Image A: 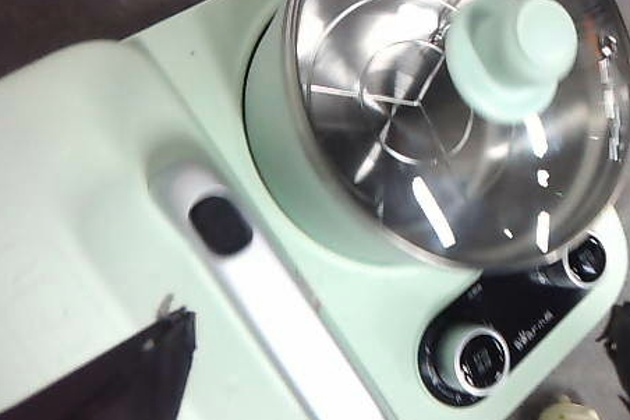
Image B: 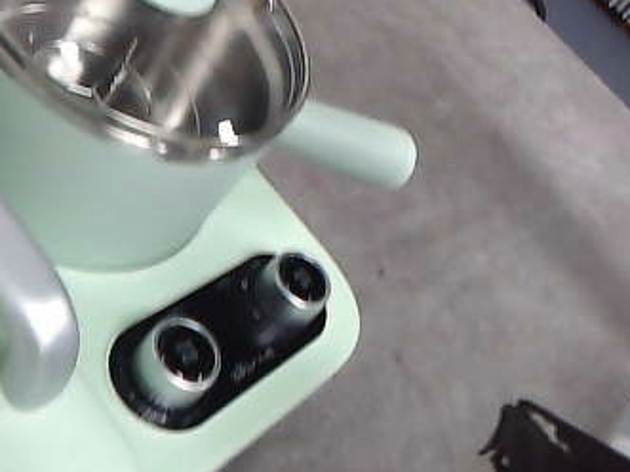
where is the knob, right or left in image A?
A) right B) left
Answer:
A
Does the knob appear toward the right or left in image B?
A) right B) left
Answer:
B
